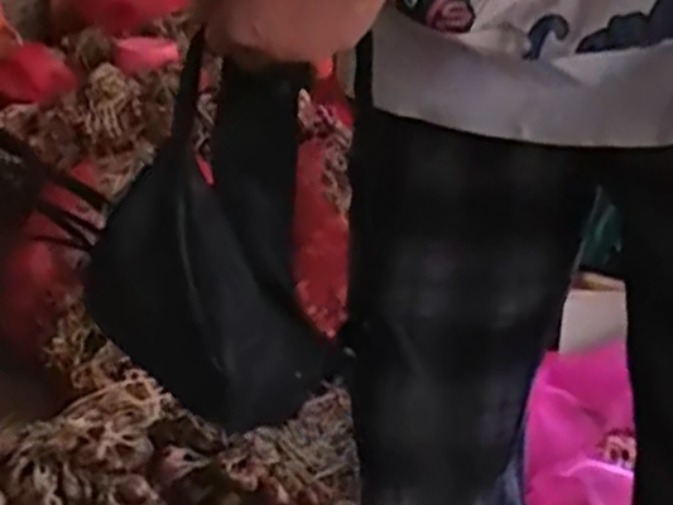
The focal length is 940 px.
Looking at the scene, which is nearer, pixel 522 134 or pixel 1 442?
pixel 522 134

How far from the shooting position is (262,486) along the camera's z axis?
43.47 inches

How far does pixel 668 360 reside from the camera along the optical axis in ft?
2.021

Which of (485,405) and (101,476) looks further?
(101,476)

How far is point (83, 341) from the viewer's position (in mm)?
1388

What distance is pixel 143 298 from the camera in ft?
1.672

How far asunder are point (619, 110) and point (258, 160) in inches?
8.20

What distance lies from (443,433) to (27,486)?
582 mm

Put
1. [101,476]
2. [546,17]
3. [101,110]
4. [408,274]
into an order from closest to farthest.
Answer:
[546,17] < [408,274] < [101,476] < [101,110]

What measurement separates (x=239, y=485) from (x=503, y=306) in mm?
558

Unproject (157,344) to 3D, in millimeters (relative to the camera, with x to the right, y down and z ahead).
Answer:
(-97, 50, 505)

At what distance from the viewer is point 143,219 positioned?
1.631ft

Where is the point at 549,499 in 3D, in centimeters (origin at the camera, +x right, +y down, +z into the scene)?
(21.1, 24.4, 93.6)

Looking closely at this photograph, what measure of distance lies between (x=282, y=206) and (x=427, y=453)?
0.696ft

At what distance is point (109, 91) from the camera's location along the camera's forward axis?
2.164 meters

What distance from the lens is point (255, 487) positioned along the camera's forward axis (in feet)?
3.623

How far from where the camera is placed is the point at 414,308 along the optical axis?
2.152 feet

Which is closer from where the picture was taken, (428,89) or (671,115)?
(671,115)

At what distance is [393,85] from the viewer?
60.3 centimetres

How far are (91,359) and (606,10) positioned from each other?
3.571ft

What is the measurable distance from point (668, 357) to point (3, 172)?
1.809 meters

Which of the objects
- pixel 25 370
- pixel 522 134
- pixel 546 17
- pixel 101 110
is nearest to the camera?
pixel 546 17

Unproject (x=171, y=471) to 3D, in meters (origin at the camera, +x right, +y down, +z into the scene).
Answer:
(-0.197, 0.261, 1.111)
